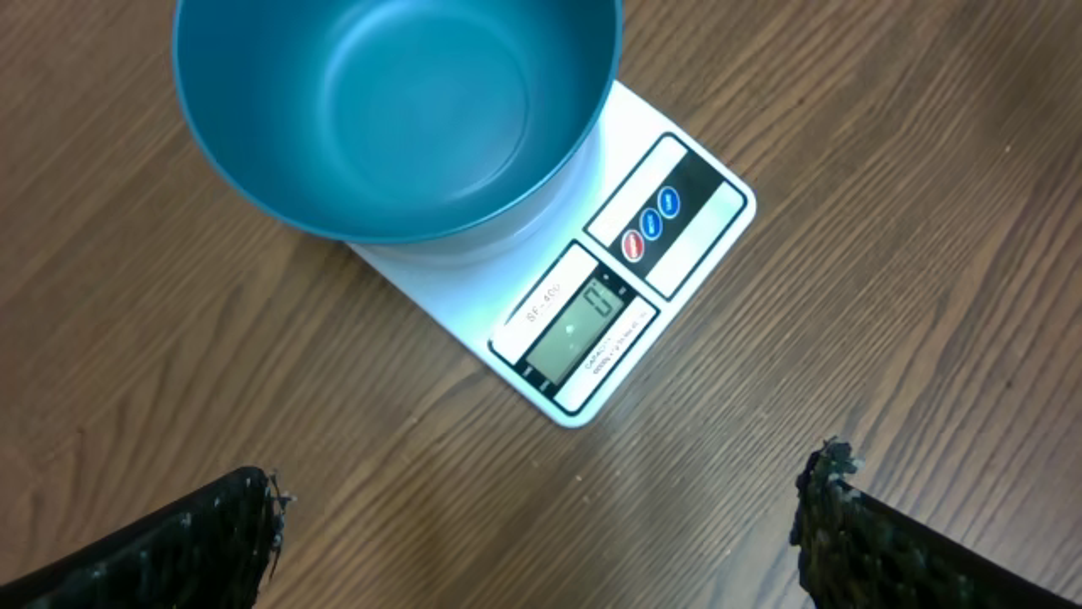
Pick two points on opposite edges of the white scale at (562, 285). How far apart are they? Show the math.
True span ≈ 15.0 cm
Opposite edges: (463, 342), (659, 113)
Span in pixels = sqrt((659 - 463)^2 + (342 - 113)^2) = 301 px
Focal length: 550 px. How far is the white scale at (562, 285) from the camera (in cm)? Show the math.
Distance from the camera = focal length * true span / span in pixels = 550 * 15.0 / 301 = 27.4 cm
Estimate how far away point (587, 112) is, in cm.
20.9
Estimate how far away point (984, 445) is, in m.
0.269
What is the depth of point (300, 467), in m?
0.279
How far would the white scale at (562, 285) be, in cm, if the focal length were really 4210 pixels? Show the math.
Distance from the camera = focal length * true span / span in pixels = 4210 * 15.0 / 301 = 209.8 cm
